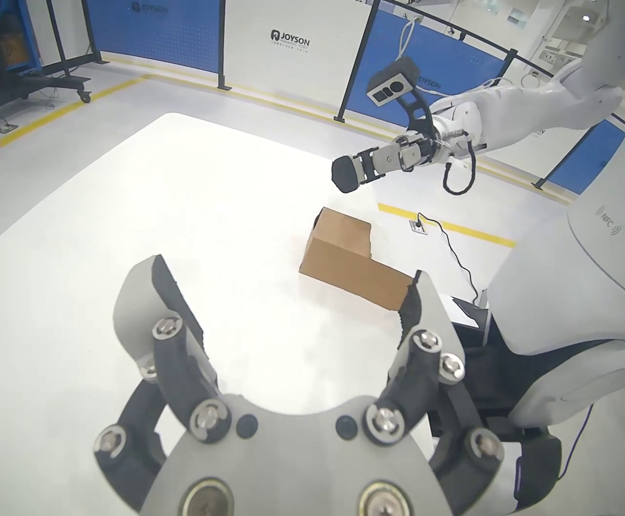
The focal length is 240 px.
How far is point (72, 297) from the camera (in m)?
0.259
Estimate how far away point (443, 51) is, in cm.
217.4
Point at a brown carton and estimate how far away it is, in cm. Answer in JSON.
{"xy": [337, 257], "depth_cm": 33.6}
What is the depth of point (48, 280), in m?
0.262
